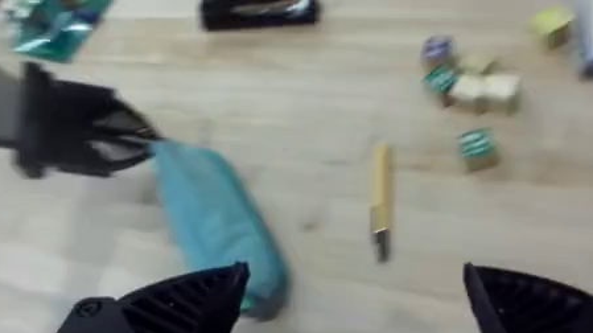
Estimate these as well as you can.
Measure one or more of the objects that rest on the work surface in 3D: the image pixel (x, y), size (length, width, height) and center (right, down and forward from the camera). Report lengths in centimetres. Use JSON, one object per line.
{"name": "small wooden cube", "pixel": [478, 151], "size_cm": [3.5, 2.9, 3.2], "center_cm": [18.6, -1.5, 48.6]}
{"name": "teal plastic packet", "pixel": [213, 221], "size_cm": [19.9, 7.1, 9.2], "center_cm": [-7.9, 6.0, 52.6]}
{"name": "small wooden cube", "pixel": [501, 91], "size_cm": [3.7, 3.2, 3.0], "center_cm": [21.9, -7.6, 51.1]}
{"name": "small wooden cube", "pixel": [468, 91], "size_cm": [3.8, 3.0, 3.0], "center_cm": [19.1, -7.7, 52.5]}
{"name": "small wooden cube", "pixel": [440, 81], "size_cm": [3.5, 3.1, 3.0], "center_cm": [16.5, -8.8, 54.4]}
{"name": "small wooden cube", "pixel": [437, 50], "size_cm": [3.4, 3.3, 3.0], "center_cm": [16.7, -12.5, 56.8]}

